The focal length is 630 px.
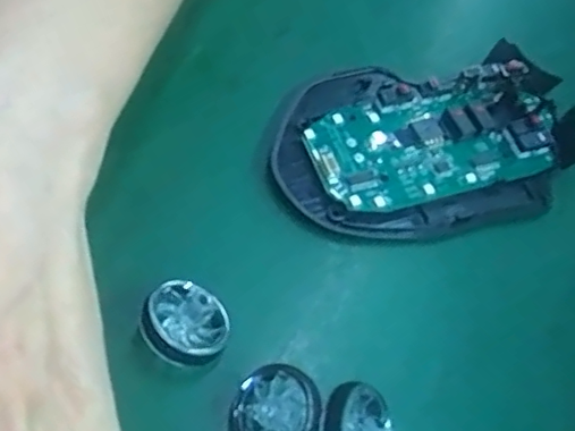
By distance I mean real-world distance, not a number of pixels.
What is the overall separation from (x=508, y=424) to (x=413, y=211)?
1.164 feet

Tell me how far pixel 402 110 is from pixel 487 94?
3.8cm

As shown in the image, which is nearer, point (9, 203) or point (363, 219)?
point (9, 203)

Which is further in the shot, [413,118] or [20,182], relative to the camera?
[413,118]

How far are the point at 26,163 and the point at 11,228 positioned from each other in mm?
15

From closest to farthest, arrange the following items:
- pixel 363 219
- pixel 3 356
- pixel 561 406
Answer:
pixel 3 356, pixel 363 219, pixel 561 406

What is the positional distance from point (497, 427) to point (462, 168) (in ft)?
1.162

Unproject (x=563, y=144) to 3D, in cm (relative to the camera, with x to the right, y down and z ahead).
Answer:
(10.2, -2.6, 23.9)

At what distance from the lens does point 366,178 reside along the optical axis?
0.724 feet

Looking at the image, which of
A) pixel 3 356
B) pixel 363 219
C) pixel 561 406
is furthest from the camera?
pixel 561 406

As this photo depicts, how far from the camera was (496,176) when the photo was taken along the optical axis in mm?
231

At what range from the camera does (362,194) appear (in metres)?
0.217

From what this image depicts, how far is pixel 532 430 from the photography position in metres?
0.501

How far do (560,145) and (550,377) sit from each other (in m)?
0.309

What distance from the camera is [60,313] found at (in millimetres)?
141

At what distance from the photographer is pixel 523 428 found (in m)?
0.504

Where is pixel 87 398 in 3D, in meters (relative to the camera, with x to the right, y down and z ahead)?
(-0.045, 0.041, 0.142)

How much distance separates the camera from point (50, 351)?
137 millimetres

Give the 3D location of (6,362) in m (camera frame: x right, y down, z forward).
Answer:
(-0.058, 0.030, 0.129)

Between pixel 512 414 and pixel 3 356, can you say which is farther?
pixel 512 414

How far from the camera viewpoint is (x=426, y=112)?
23.7 centimetres

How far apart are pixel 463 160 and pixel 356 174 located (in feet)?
0.135

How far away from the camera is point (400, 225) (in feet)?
0.728
